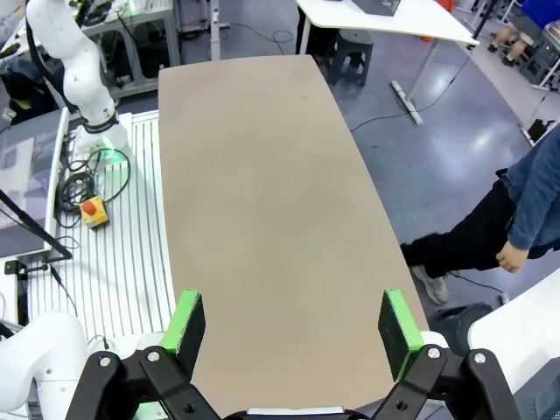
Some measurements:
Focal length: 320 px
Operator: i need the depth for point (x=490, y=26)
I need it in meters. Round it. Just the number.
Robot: 3.7
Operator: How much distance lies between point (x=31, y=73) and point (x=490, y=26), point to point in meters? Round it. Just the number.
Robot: 6.0
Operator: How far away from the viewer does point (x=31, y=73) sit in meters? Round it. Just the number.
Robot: 1.6
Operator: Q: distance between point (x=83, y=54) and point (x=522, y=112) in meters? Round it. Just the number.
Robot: 3.9
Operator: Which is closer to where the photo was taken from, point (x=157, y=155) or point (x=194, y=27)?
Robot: point (x=157, y=155)
